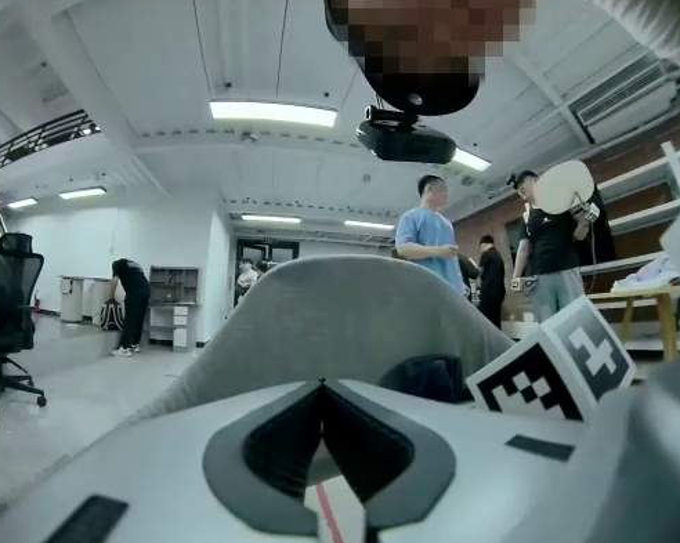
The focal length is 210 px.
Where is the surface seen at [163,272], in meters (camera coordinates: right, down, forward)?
(-2.689, 0.010, 2.548)

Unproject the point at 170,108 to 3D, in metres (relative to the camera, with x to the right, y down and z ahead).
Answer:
(-1.796, -1.830, 1.498)

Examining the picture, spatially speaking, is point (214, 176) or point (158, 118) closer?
point (158, 118)

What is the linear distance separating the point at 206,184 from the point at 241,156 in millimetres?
1046

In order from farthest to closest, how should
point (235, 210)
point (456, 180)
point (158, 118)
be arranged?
1. point (235, 210)
2. point (456, 180)
3. point (158, 118)

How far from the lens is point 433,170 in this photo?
115.33 inches

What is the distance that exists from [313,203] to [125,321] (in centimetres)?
378.9

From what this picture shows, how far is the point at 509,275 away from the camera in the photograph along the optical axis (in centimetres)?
301.7

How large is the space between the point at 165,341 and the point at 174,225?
1.888m

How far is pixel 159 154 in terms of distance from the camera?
2112mm

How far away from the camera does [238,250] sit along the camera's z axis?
169.66 inches

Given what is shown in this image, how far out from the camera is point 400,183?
137.20 inches

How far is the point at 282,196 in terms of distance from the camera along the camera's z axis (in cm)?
382.5

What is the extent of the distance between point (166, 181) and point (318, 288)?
416.5cm

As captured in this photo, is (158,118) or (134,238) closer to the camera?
(158,118)

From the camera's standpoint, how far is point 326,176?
324.9cm

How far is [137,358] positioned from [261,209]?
3433 mm

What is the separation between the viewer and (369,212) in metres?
4.656

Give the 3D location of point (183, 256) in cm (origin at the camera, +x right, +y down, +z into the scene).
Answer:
(-246.8, -25.5, 275.7)

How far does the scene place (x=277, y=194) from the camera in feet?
12.133

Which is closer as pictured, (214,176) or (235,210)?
(214,176)

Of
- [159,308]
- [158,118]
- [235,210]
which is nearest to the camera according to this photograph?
[158,118]

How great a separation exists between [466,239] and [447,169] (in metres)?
1.587
